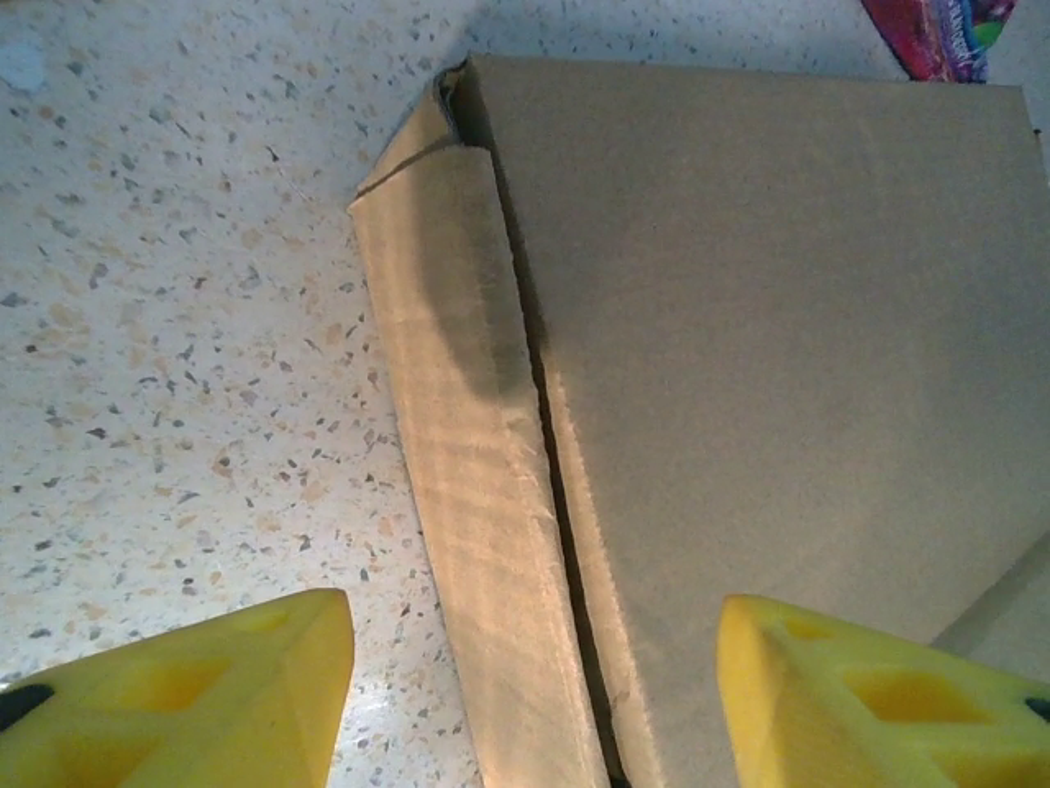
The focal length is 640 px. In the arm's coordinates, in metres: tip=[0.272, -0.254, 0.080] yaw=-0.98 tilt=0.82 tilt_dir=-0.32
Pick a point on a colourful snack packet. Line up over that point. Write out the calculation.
Colourful snack packet: at (939, 40)
Where the gripper would land: (338, 540)
Gap right in the picture ≈ 0.287 m
Gap up in the picture ≈ 0.203 m
Picture right, in the arm's axes = (cos(yaw), sin(yaw)) = (cos(-0.98), sin(-0.98)) = (0.557, -0.830)
Picture up, in the arm's axes = (-sin(yaw), cos(yaw)) = (0.830, 0.557)
Move = gap right × picture right + gap up × picture up = 0.287 × (0.557, -0.830) + 0.203 × (0.830, 0.557) = (0.328, -0.125) m
New position = tip + move = (0.272, -0.254) + (0.328, -0.125) = (0.600, -0.379) m
Length of the move = √(0.328² + (-0.125)²) = 0.351 m
Lined up already (within 0.02 m)? 0.351 ≥ 0.02, so no
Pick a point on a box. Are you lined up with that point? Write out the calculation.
Box: at (716, 320)
Where the gripper would land: (338, 540)
Gap right in the picture ≈ 0.061 m
Gap up in the picture ≈ 0.050 m
Picture right, in the arm's axes = (cos(yaw), sin(yaw)) = (cos(-0.98), sin(-0.98)) = (0.557, -0.830)
Picture up, in the arm's axes = (-sin(yaw), cos(yaw)) = (0.830, 0.557)
Move = gap right × picture right + gap up × picture up = 0.061 × (0.557, -0.830) + 0.050 × (0.830, 0.557) = (0.075, -0.023) m
New position = tip + move = (0.272, -0.254) + (0.075, -0.023) = (0.347, -0.277) m
Length of the move = √(0.075² + (-0.023)²) = 0.078 m
Lined up (within 0.02 m)? 0.078 ≥ 0.02, so no
